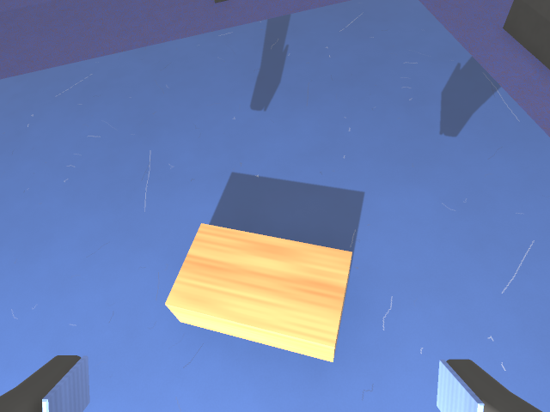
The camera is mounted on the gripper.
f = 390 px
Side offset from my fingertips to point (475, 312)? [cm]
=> 12 to the right
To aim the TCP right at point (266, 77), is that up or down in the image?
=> up
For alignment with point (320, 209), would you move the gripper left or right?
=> right
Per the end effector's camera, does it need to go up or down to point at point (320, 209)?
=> up
